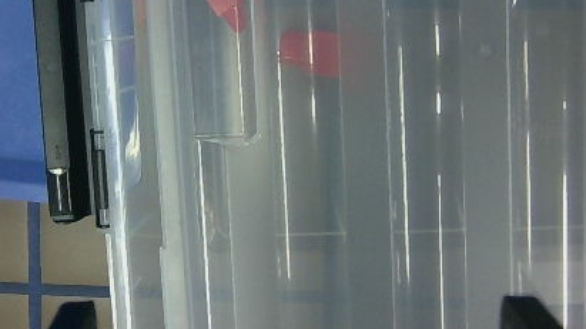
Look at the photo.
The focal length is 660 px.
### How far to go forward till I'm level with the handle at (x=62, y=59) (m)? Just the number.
0.199

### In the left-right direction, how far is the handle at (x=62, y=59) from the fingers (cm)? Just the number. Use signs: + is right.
-11.1

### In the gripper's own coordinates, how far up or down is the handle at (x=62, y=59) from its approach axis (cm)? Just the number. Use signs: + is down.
-4.4

